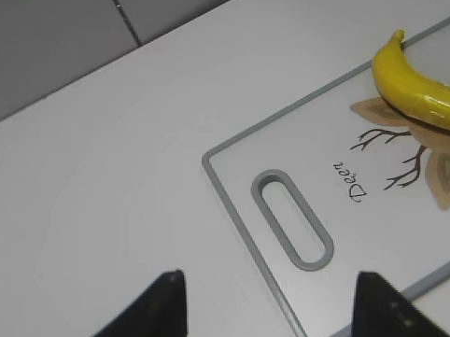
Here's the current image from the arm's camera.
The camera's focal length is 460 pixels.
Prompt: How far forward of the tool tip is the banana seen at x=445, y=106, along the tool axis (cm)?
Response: 29.7 cm ahead.

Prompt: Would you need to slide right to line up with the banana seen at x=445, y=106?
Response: yes

